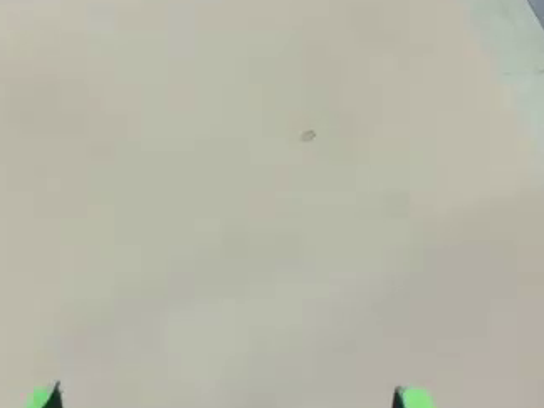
<question>which one is more distant the spot at (x=62, y=42) or the spot at (x=482, y=370)
[A] the spot at (x=62, y=42)
[B] the spot at (x=482, y=370)</question>
<answer>A</answer>
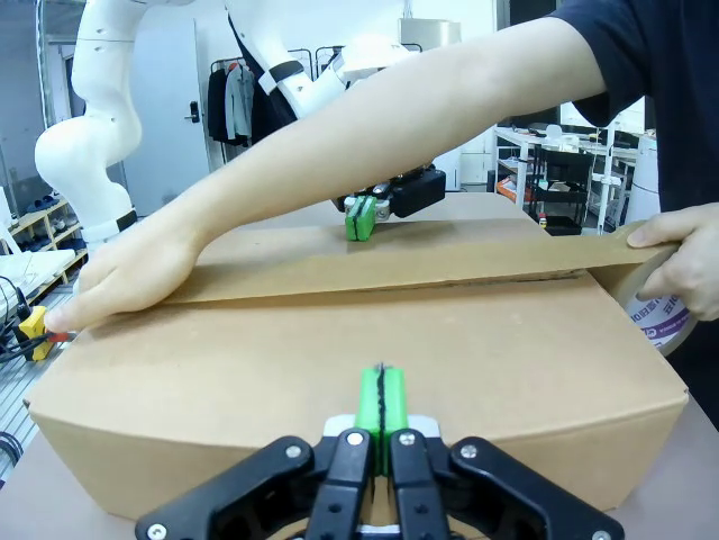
<question>which one is more distant the spot at (x=189, y=466) or the spot at (x=41, y=146)
[A] the spot at (x=41, y=146)
[B] the spot at (x=189, y=466)</question>
<answer>A</answer>
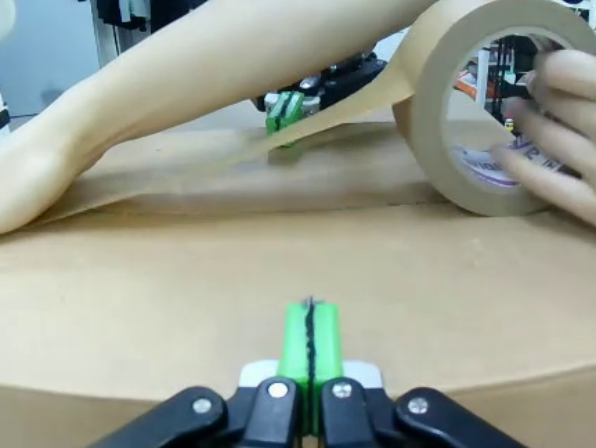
<question>which one is more distant the spot at (x=560, y=238) or the spot at (x=15, y=93)
[A] the spot at (x=560, y=238)
[B] the spot at (x=15, y=93)</question>
<answer>B</answer>
